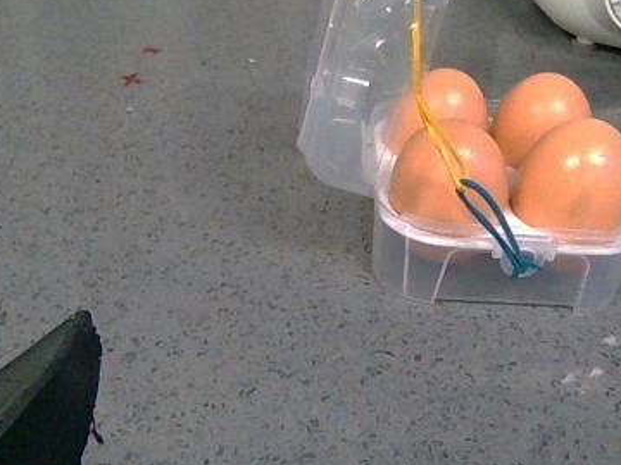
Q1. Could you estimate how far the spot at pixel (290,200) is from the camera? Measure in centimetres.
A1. Maybe 30.6 cm.

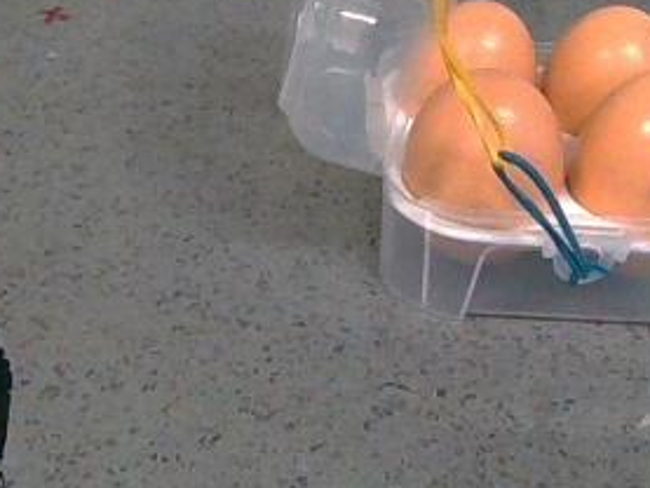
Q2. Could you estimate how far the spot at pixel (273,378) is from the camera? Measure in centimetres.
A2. Maybe 23.5 cm.

